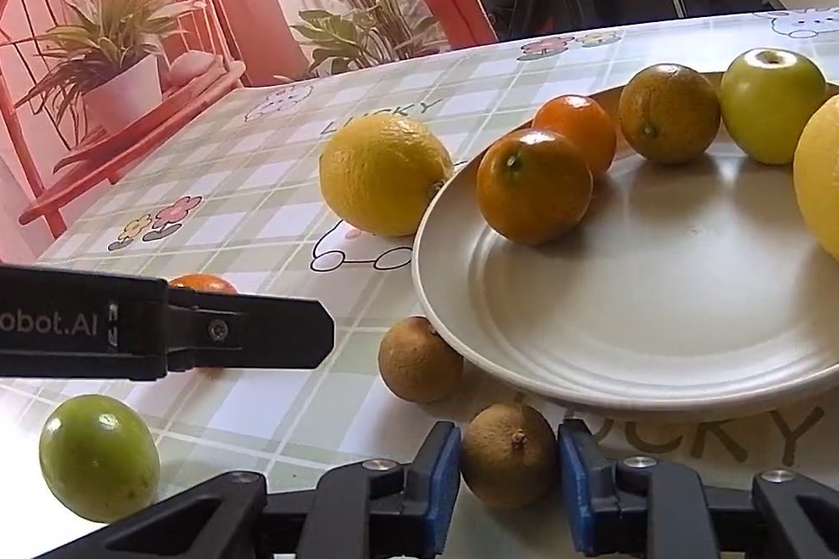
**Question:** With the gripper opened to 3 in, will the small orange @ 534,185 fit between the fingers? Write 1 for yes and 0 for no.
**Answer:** 1

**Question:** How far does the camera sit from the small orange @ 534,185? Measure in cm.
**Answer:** 21.8 cm

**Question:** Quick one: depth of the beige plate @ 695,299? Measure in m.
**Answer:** 0.199 m

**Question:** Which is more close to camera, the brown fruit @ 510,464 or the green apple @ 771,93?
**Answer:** the brown fruit

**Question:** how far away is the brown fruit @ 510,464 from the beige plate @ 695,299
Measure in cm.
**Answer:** 10.1 cm

